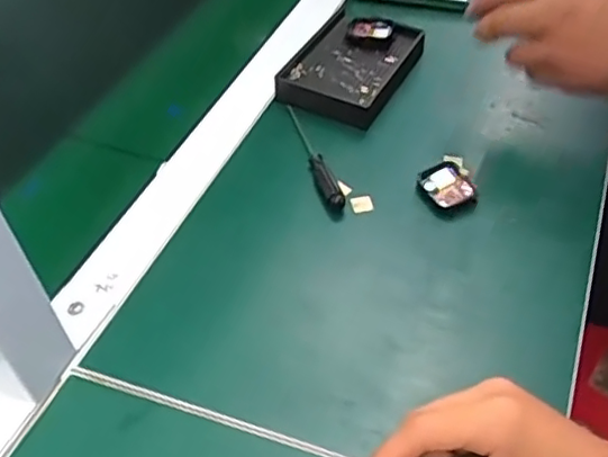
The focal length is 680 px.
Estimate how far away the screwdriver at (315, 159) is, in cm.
55.2
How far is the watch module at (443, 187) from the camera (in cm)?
54.6
